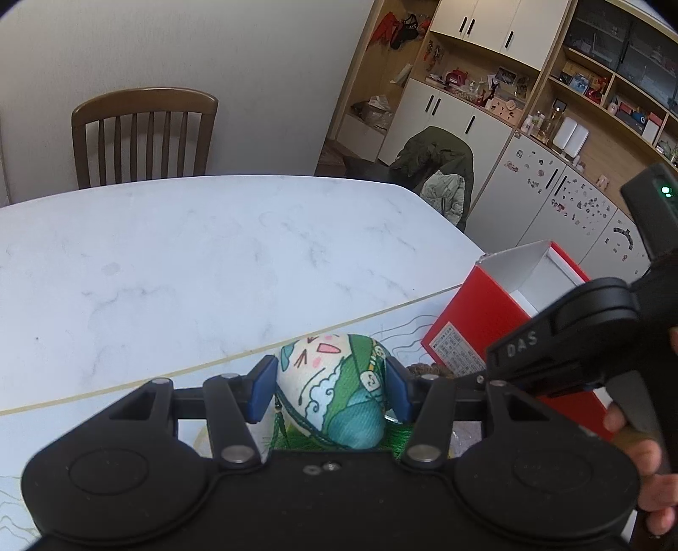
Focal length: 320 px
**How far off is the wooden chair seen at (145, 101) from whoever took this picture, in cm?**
66.4

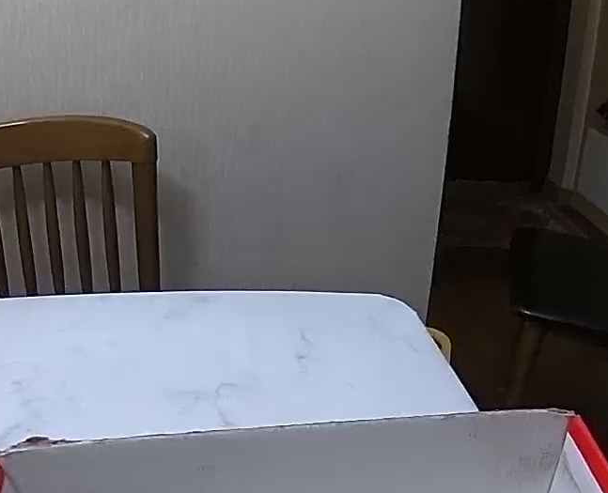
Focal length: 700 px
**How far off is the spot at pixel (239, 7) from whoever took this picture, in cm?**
118.2

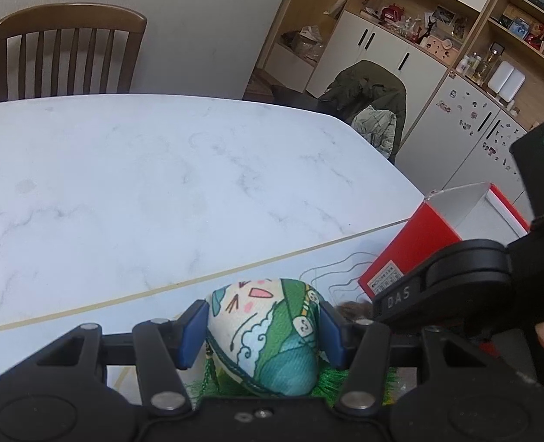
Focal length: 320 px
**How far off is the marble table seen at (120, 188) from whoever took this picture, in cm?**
26.7

